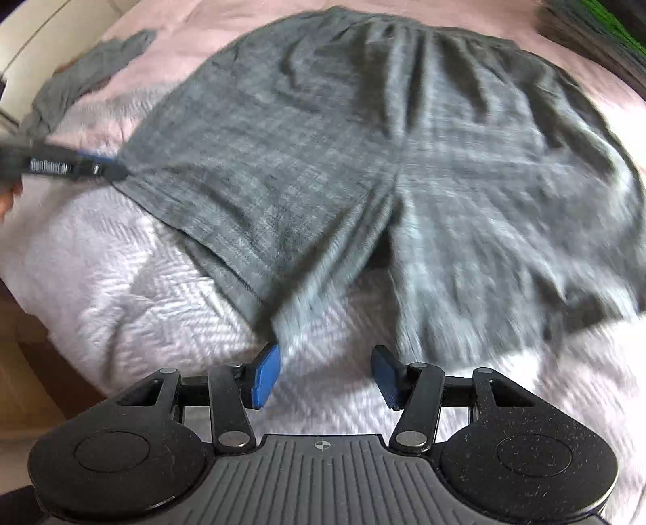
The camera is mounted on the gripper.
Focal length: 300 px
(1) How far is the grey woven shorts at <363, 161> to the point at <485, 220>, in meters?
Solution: 0.09 m.
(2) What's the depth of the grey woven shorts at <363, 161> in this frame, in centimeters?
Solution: 19 cm.
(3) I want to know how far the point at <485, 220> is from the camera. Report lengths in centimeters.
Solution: 17 cm.
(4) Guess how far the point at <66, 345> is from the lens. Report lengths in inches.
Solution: 7 in.
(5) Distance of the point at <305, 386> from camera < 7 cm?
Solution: Nope.
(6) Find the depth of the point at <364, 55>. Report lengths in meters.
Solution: 0.22 m.
